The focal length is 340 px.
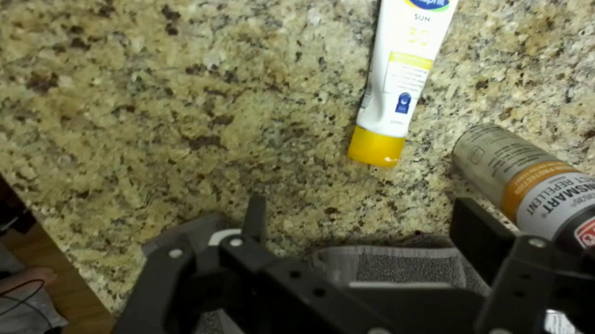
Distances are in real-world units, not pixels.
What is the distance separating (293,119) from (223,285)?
192 mm

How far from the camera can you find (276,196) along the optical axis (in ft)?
1.048

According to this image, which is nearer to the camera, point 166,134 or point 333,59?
point 333,59

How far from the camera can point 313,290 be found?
0.086 meters

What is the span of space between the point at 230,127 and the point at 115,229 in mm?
159

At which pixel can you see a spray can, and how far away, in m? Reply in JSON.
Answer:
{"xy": [521, 181], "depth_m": 0.223}

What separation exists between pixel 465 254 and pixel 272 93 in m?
0.187

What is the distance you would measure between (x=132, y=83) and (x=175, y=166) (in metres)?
0.077

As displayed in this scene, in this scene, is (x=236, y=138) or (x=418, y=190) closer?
(x=236, y=138)

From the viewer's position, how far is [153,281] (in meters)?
0.095

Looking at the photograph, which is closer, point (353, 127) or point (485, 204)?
point (353, 127)

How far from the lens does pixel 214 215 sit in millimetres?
321

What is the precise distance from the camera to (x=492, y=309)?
0.252 ft

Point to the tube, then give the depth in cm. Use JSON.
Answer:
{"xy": [397, 69], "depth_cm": 24.5}

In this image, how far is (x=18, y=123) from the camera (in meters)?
0.279

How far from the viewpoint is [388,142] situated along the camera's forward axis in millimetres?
261

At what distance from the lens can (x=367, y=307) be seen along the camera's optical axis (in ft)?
0.257

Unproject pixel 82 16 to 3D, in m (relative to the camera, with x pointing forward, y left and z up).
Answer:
(0.246, 0.154, 0.110)

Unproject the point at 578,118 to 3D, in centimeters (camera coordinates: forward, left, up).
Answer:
(29.5, -24.3, 4.3)
